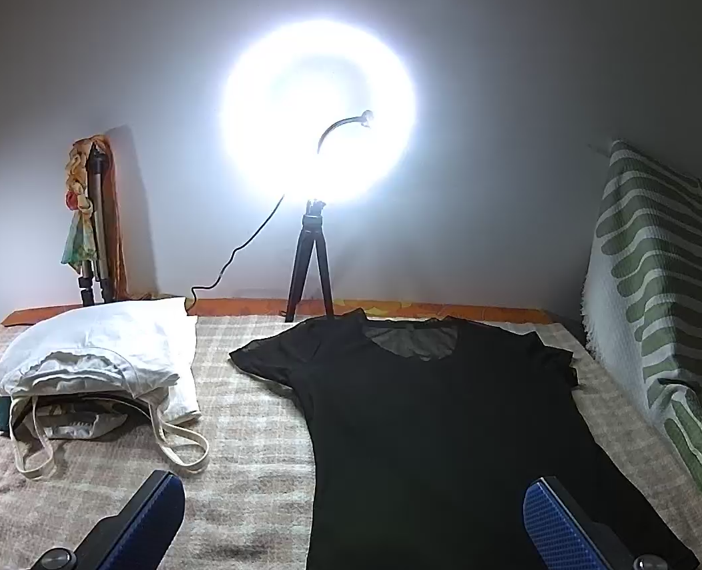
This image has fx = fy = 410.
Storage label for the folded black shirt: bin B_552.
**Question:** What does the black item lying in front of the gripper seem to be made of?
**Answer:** It seems to be made of soft fabric.

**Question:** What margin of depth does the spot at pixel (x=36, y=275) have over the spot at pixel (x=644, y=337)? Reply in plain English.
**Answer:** It's 3.8 inches deeper.

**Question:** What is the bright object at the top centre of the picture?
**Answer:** A ring light

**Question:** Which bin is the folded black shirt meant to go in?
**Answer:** Bin B_552

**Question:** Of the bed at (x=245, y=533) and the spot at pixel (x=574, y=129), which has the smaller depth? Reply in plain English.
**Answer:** Pretty sure it's the bed at (x=245, y=533).

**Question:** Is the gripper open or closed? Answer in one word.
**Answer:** Open

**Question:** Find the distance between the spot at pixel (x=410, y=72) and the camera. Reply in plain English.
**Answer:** It's 24.7 inches away.

